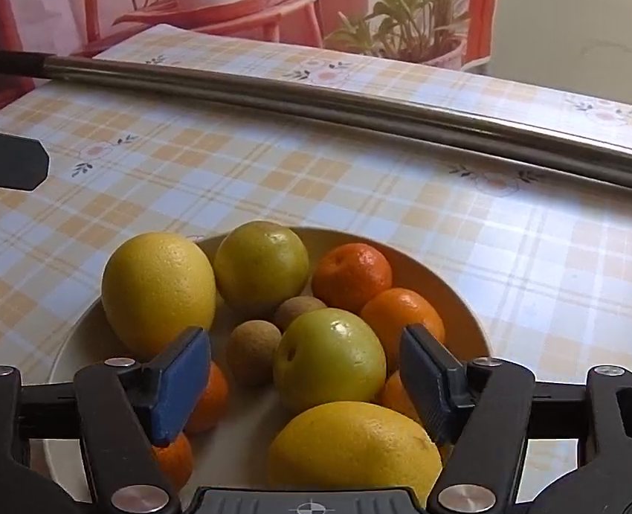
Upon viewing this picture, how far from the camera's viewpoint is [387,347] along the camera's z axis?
0.237m

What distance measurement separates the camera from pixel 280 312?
264mm

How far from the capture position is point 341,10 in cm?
98.3

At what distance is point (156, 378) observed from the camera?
0.312 feet

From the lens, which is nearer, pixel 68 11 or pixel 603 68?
pixel 68 11

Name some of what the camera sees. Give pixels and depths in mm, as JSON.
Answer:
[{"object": "green apple-like fruit", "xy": [331, 360], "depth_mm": 212}, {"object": "yellow-green citrus", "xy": [260, 267], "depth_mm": 266}, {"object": "yellow-and-white checked floral worktop", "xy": [591, 304], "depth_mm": 279}, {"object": "large yellow grapefruit-like citrus", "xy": [158, 291], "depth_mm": 241}, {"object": "yellow lemon-shaped fruit", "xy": [355, 447], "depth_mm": 172}, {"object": "round cream-coloured ceramic bowl", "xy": [472, 319], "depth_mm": 245}]

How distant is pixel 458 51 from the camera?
1.179 m

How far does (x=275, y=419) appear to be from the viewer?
23.7 centimetres

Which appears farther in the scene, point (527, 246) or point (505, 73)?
point (505, 73)

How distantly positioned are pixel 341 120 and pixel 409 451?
12.30 inches

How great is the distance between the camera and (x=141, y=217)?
1.208ft

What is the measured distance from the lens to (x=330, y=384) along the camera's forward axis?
8.25 inches

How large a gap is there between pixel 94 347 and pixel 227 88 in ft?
0.960

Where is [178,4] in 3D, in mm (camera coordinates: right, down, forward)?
(-219, -400, 801)

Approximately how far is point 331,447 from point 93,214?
0.899 ft

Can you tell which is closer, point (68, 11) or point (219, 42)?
point (219, 42)

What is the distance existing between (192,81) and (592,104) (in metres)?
0.377

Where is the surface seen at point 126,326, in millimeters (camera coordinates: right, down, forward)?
(-86, 33, 243)
